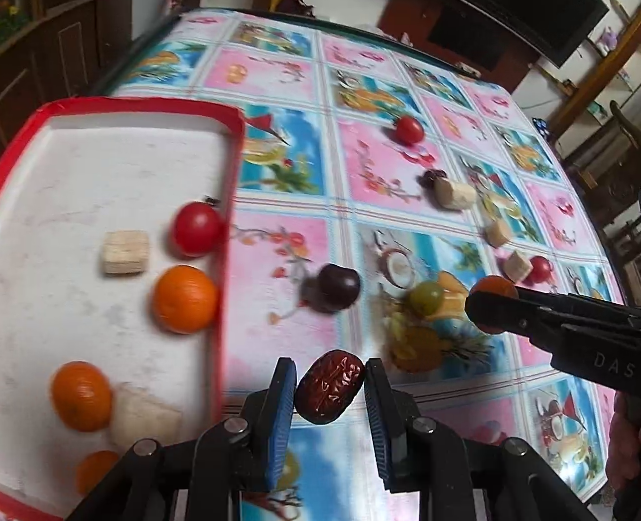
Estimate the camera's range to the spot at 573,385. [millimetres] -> About 220 millimetres.
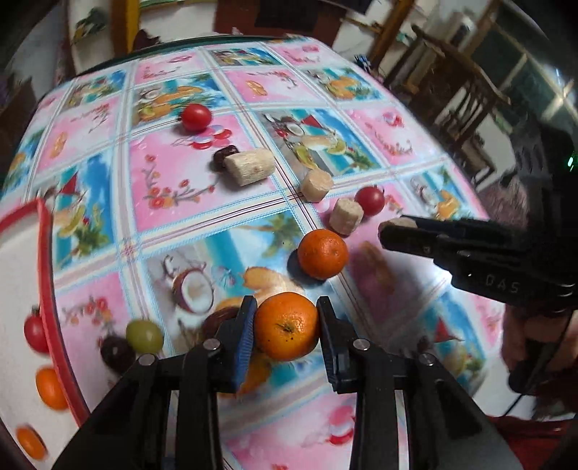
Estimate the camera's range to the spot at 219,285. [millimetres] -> About 151 millimetres.
